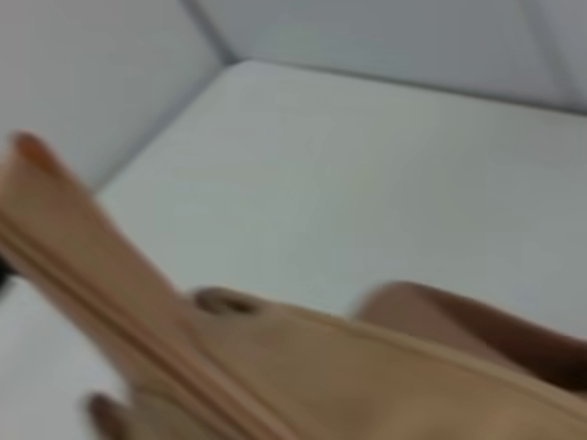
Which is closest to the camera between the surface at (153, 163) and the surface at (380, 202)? The closer one is the surface at (380, 202).
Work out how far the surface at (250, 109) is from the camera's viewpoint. 80.4 centimetres.
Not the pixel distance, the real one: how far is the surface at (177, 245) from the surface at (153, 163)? My estimate is 13.7 centimetres.
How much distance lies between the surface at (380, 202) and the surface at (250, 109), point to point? It comes to 21.9 centimetres.
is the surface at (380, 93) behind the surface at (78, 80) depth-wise no
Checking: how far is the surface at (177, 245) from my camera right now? About 71.2 centimetres.
